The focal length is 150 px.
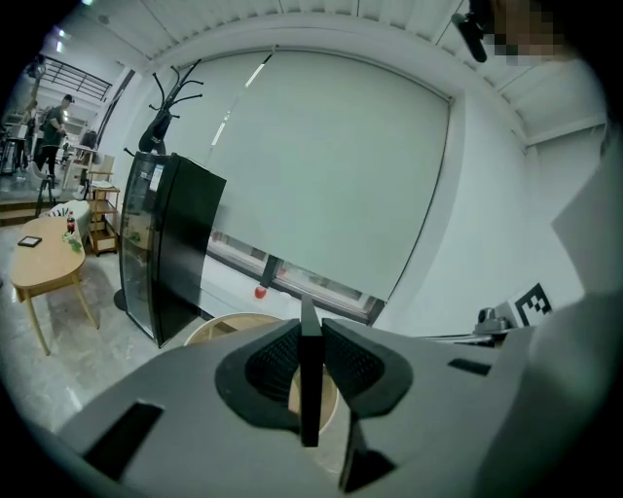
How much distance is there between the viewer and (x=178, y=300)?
0.681 metres

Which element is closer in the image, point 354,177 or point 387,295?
point 354,177

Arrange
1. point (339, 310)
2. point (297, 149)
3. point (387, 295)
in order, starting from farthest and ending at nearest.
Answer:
1. point (339, 310)
2. point (387, 295)
3. point (297, 149)

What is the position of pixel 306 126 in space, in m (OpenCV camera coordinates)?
(-0.035, -0.864, 0.862)

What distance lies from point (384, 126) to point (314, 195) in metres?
0.740

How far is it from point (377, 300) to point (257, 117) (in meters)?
1.743

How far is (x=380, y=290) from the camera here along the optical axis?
38.46 inches

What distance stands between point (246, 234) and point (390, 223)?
3.300ft

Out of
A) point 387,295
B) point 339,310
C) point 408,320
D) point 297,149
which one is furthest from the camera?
point 339,310

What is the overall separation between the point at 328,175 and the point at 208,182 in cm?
71.0

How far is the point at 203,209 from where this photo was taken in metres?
0.680

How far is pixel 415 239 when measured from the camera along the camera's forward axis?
90.9cm

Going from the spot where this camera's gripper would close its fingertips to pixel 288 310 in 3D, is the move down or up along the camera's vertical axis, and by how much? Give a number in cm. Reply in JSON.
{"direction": "down", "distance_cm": 37.2}

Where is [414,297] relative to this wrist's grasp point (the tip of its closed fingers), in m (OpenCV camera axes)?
(0.623, 0.243, 0.658)

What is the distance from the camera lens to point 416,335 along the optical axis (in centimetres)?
78.2

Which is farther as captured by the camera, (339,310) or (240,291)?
(339,310)

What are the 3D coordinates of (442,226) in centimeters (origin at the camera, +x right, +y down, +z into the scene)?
(80.8, -14.0, 72.2)

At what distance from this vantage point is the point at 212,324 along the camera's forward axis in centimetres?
53.4

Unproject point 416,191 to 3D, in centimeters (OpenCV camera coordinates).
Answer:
(73.5, -40.6, 86.2)

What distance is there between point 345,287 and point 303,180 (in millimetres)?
916

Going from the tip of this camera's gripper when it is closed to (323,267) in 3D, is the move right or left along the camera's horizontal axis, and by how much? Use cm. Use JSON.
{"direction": "right", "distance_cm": 7.7}

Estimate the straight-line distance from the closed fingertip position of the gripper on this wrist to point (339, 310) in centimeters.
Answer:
113.4

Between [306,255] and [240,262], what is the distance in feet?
2.112

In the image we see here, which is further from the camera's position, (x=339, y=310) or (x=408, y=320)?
(x=339, y=310)

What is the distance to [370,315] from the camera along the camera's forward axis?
1110mm

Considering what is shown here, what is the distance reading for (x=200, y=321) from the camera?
91.8 centimetres

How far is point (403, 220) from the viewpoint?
899mm
